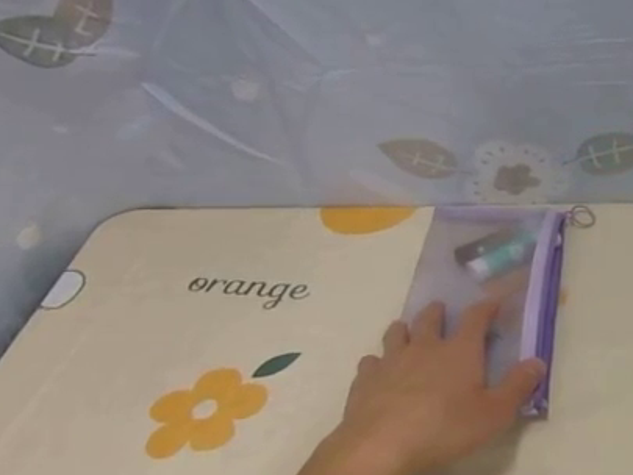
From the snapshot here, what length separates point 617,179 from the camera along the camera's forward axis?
619mm

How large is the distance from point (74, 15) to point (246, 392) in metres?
0.324

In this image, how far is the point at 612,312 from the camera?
0.537 m

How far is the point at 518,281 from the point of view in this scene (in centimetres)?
57.4

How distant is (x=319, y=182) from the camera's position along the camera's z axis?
70.2 cm

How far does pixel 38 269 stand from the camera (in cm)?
70.4

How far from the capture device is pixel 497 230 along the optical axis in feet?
1.981

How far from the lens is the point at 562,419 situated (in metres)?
0.481

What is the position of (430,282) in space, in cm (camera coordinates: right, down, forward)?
(8.8, 4.0, 59.1)

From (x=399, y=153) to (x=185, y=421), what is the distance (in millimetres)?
279

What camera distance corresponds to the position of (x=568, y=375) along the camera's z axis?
1.664 ft

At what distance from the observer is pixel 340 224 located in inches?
26.90

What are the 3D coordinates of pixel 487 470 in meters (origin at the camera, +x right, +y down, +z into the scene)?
(0.105, 0.160, 0.468)

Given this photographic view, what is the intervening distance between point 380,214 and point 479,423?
0.312 meters

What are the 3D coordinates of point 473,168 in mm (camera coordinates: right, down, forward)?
(134, -65, 646)
